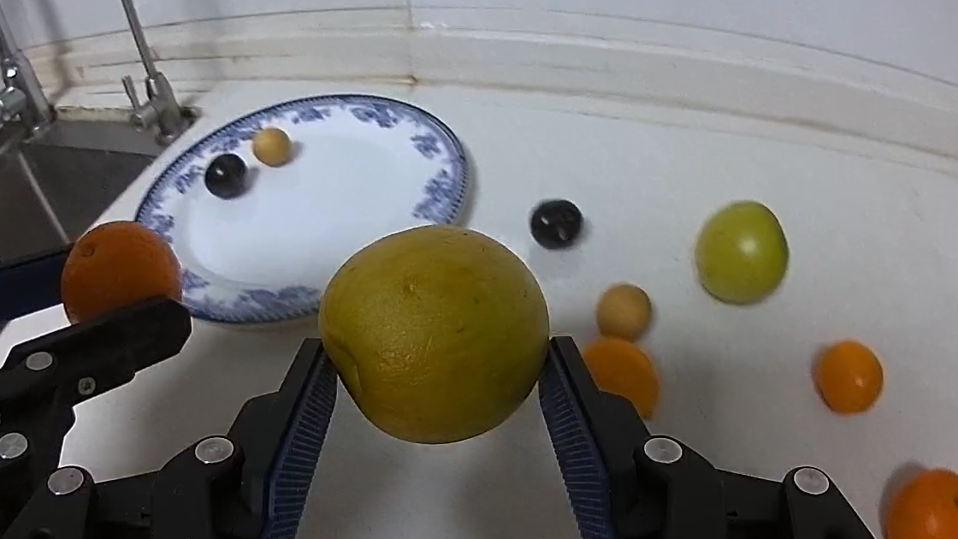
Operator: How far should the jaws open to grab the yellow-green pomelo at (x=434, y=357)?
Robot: 4.6 cm
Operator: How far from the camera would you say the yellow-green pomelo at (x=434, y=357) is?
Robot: 9.6 cm
